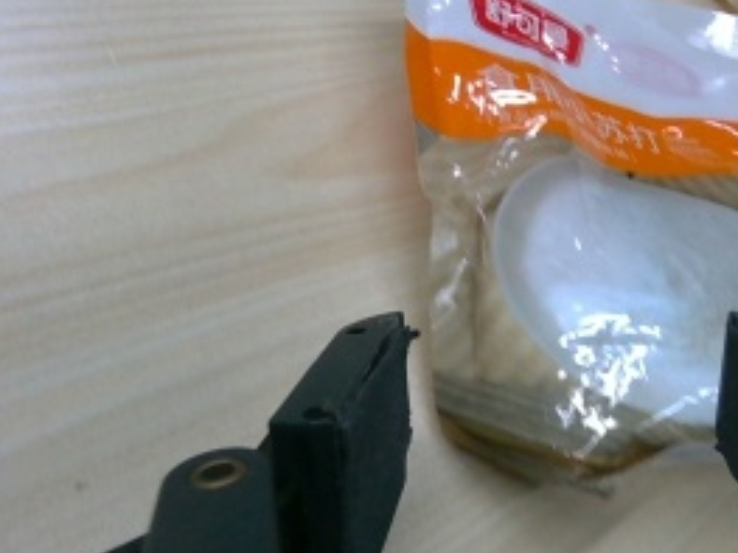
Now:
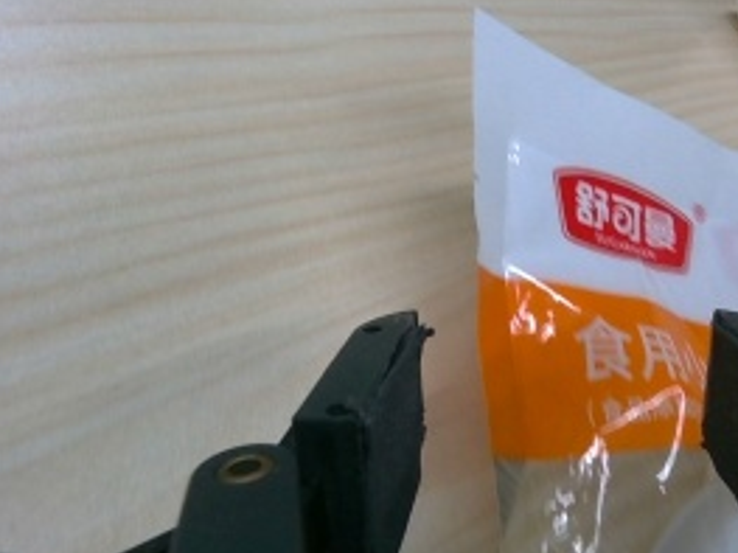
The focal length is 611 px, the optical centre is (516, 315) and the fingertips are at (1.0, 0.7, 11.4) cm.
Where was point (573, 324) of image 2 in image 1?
[477, 66]
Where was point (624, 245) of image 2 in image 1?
[525, 41]
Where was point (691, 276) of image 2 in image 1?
[582, 68]
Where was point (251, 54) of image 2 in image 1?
out of view
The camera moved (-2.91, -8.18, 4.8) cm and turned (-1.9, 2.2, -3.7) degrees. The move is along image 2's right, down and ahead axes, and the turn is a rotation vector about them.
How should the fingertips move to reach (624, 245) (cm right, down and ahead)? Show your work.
Match in image 1: (525, 41)
Lens distortion: small
Without the rotation = (525, 41) rotated by (1.9, -2.2, 3.7) degrees = (520, 17)
Disparity in y = 17 − 245 = -228 px
Pixels from centre = 17 − 315 = -298 px
Depth = (focal length × move down − pixels from centre × move ahead) ÷ disparity = (611 × (-8.18) − (-298) × 4.8) ÷ (-228) = (-4997.98 − (-1430.4)) ÷ (-228) = -3567.58 ÷ (-228) = 15.6 cm
Right of the camera = (x − centre x) × depth ÷ focal length = (624 − 516) × 15.6 ÷ 611 = 2.8 cm
Down from the camera = (y − centre y) × depth ÷ focal length = (245 − 315) × 15.6 ÷ 611 = -1.8 cm
Offset = (right, down, depth) − fingertips = (2.8, -1.8, 15.6) − (1.0, 0.7, 11.4) = (1.8, -2.5, 4.2) cm
If I closed now, would that point be between the fingertips? no
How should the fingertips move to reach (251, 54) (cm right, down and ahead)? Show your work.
Match in image 1: out of view, so can't triangulate
Depth ≈ 15.9 cm
Right of the camera = (x − centre x) × depth ÷ focal length = (251 − 516) × 15.9 ÷ 611 = -6.9 cm
Down from the camera = (y − centre y) × depth ÷ focal length = (54 − 315) × 15.9 ÷ 611 = -6.8 cm
Offset = (right, down, depth) − fingertips = (-6.9, -6.8, 15.9) − (1.0, 0.7, 11.4) = (-7.9, -7.5, 4.5) cm
If I closed now, would that point be between the fingertips? no
